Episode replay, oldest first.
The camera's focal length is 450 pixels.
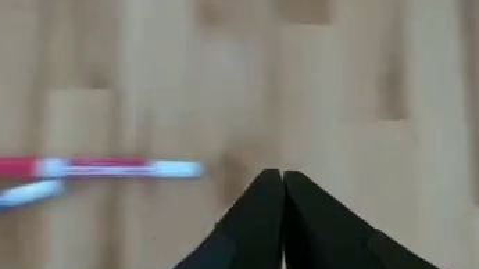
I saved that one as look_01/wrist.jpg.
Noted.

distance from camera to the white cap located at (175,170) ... 10.3 inches
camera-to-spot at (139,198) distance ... 10.5 inches
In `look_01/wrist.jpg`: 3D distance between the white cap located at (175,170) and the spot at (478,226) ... 7.5 inches
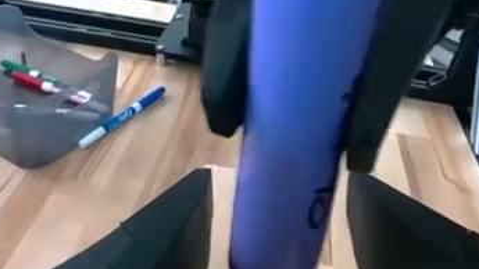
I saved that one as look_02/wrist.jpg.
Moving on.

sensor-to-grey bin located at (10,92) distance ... 21.1 inches
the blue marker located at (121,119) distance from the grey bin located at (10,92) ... 5.7 inches
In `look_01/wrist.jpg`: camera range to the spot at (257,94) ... 10.9 inches
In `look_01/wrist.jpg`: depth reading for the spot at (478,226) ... 11.0 inches
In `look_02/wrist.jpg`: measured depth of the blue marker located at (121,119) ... 20.2 inches
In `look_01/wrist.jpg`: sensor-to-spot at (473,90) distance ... 11.3 inches
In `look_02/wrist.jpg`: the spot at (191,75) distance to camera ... 24.4 inches
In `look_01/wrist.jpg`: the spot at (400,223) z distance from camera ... 10.9 inches
